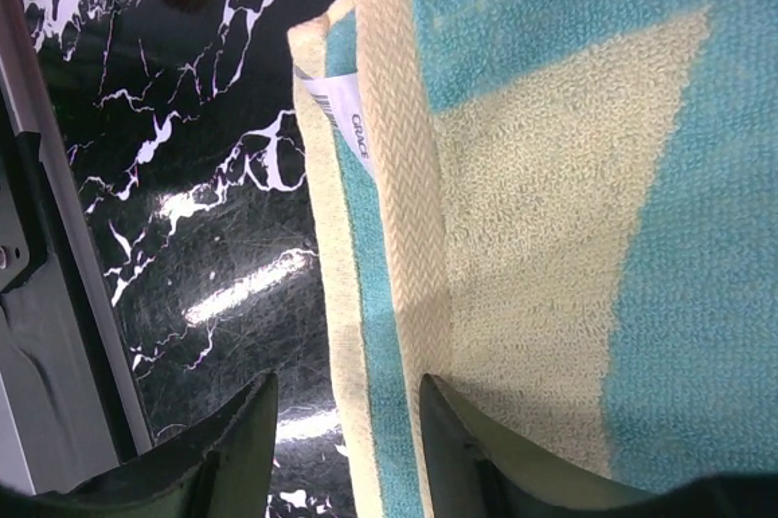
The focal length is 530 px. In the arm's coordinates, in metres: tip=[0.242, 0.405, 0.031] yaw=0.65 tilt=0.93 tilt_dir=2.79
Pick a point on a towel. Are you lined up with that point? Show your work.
Towel: at (555, 246)
Going straight down, the gripper lands at: (375, 376)
Offset right in the image ~ 0.054 m
Offset up in the image ~ 0.039 m
Image right, in the arm's axes = (cos(yaw), sin(yaw)) = (cos(0.65), sin(0.65)) = (0.796, 0.605)
Image up, in the arm's axes = (-sin(yaw), cos(yaw)) = (-0.605, 0.796)
Move = offset right * image right + offset up * image up = 0.054 * (0.796, 0.605) + 0.039 * (-0.605, 0.796) = (0.019, 0.064) m
Target = tip + move = (0.242, 0.405) + (0.019, 0.064) = (0.261, 0.469) m
Distance to move = sqrt(0.019**2 + 0.064**2) = 0.067 m
Lined up (within 0.02 m)? 0.067 >= 0.02, so no
